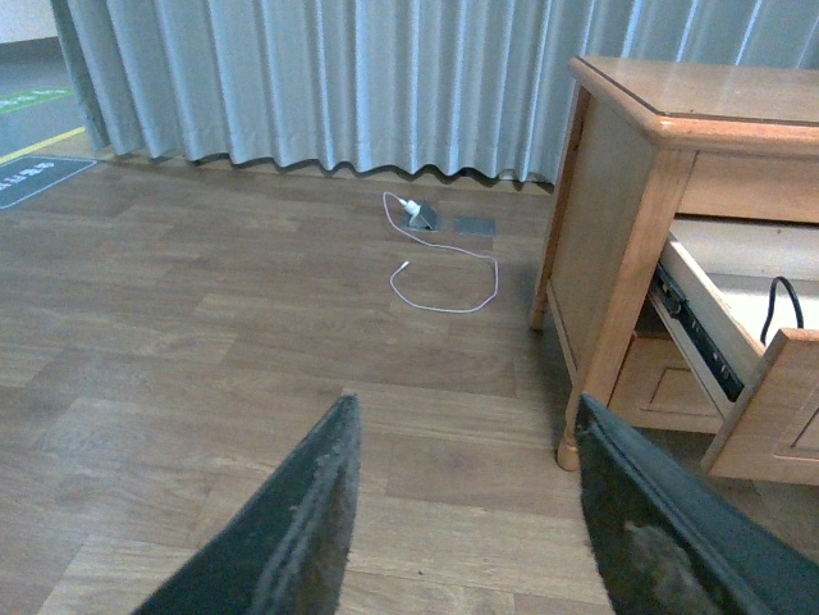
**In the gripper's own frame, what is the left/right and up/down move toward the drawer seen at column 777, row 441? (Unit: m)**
0.274 m right, 0.209 m down

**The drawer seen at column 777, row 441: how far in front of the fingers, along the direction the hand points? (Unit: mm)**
About 209 mm

